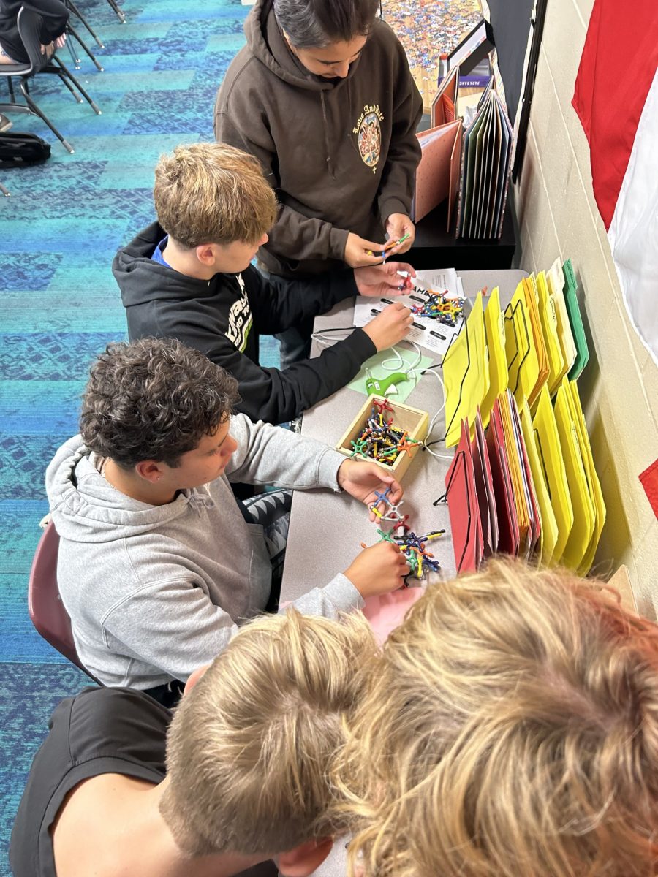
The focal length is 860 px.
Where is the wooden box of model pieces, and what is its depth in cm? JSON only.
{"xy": [385, 434], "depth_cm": 159.0}
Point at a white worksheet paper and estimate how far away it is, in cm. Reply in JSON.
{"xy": [426, 321], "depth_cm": 179.8}
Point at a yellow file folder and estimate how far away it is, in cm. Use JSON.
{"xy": [588, 475], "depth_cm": 126.0}
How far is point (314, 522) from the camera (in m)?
1.515
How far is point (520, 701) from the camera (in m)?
0.809
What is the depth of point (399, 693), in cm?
86.5
